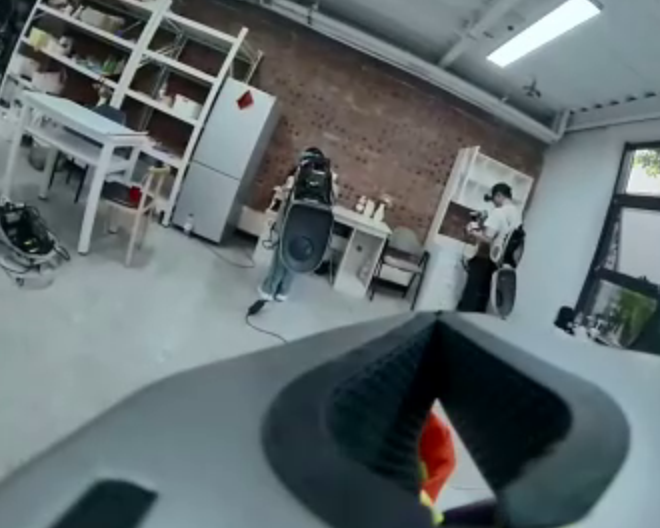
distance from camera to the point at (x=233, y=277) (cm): 252.4
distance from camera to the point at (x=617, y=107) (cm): 182.0
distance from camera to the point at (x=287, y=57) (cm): 288.7
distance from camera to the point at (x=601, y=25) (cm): 106.4
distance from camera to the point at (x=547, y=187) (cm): 304.3
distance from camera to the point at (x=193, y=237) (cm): 290.8
